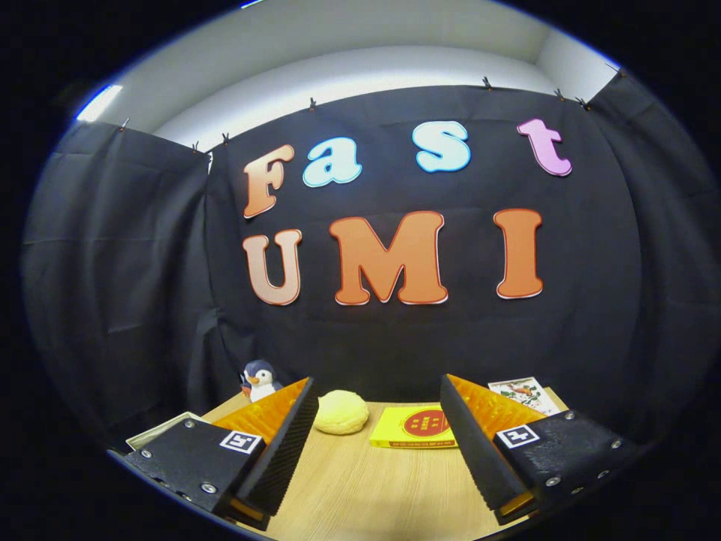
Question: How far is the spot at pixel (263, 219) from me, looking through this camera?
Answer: Its depth is about 968 mm.

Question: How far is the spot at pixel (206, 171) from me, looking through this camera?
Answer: Its depth is about 1118 mm.

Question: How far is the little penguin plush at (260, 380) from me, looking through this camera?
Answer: Its depth is about 662 mm.

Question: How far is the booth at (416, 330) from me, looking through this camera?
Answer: Its depth is about 751 mm.

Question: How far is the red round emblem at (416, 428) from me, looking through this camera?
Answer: Its depth is about 473 mm.

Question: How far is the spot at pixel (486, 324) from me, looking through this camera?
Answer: Its depth is about 671 mm.

